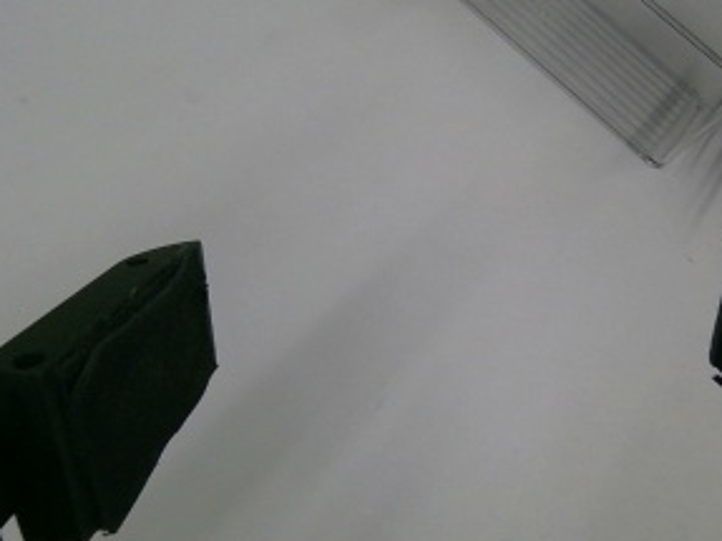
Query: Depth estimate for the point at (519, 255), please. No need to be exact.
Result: Roughly 26 centimetres.
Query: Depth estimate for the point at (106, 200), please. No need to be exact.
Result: Roughly 23 centimetres.
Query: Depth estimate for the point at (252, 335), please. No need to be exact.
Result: Roughly 22 centimetres.
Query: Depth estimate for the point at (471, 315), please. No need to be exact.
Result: Roughly 24 centimetres.
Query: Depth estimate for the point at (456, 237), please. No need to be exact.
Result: Roughly 26 centimetres.
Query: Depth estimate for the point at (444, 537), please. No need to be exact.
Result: Roughly 20 centimetres.
